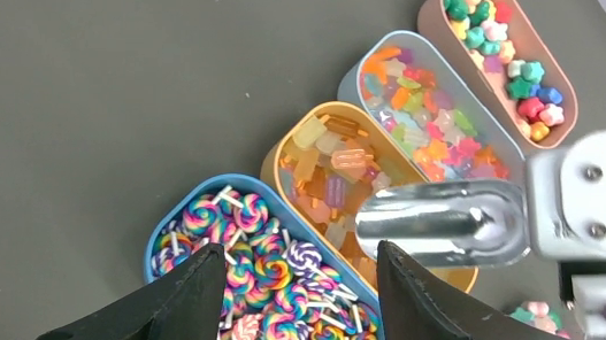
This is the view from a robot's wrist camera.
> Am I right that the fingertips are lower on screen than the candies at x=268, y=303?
No
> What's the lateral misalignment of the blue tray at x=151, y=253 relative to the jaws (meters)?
Left by 0.091 m
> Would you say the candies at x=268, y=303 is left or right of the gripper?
Left
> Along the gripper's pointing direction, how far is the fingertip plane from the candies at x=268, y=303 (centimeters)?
6.6 cm
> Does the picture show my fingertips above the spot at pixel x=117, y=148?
No
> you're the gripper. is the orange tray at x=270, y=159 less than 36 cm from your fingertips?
Yes
